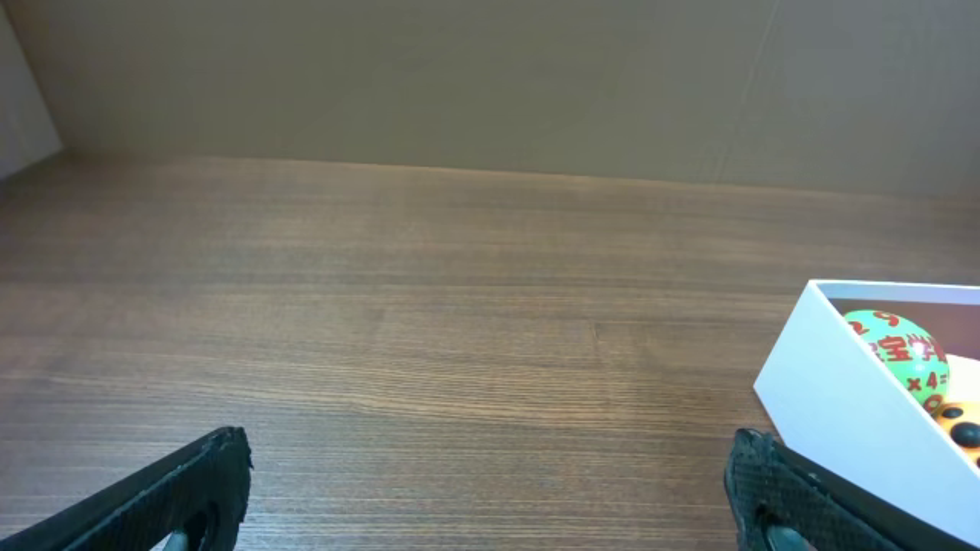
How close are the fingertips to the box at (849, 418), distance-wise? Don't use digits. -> twenty-four centimetres
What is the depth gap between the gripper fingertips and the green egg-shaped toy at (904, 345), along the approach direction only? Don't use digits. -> fourteen centimetres
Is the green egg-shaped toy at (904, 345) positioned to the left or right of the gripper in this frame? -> right
